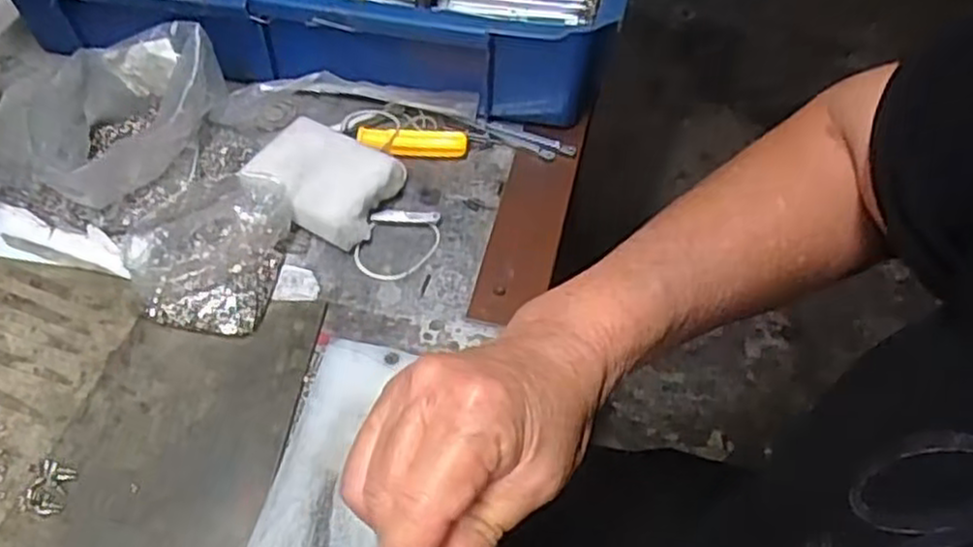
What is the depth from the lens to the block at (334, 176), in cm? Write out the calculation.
Opposite edges: (253, 156), (369, 235)
Physical span across the view ≈ 8.4 cm
Apparent span = √((369 − 253)² + (235 − 156)²) = 140 px
Focal length ≈ 760 px
Distance from the camera = focal length × physical span ÷ apparent span = 760 × 8.4 ÷ 140 = 45.6 cm
